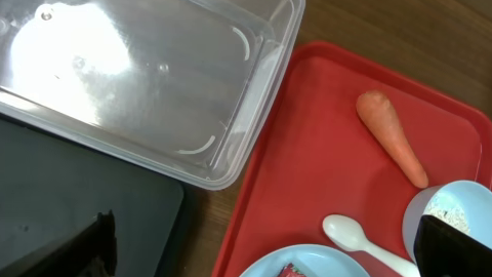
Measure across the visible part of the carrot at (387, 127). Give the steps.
Actual size ≈ 13.2 cm
Edges: (364, 93), (426, 186)
Size in pixels = √((426 − 364)² + (186 − 93)²) = 112 px
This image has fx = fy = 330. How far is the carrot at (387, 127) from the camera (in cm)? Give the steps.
Depth = focal length × actual size / size in pixels = 330 × 13.2 / 112 = 38.9 cm
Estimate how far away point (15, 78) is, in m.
0.310
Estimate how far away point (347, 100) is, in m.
0.390
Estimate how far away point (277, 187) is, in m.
0.357
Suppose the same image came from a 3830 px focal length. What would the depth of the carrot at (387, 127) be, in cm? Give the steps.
Depth = focal length × actual size / size in pixels = 3830 × 13.2 / 112 = 451.4 cm
